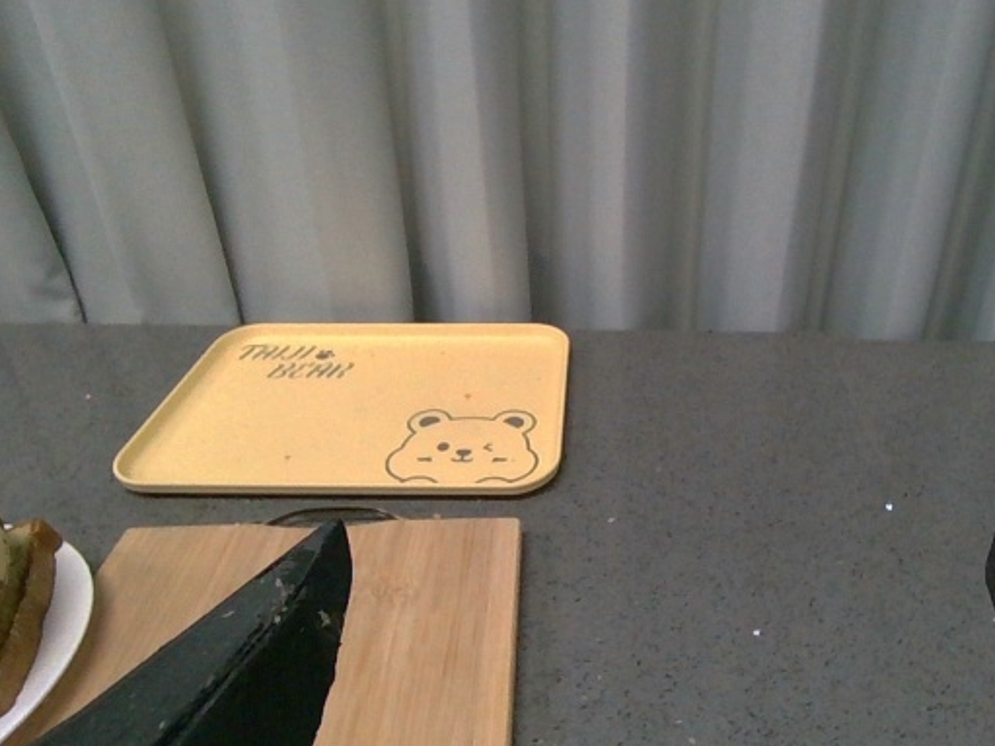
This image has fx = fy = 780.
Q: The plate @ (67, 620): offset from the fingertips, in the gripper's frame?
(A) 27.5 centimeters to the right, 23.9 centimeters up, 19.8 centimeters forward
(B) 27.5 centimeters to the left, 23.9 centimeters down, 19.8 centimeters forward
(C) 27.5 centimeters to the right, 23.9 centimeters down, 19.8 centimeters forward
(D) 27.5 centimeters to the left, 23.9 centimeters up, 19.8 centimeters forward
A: B
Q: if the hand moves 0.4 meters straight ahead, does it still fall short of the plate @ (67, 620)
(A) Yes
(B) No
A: B
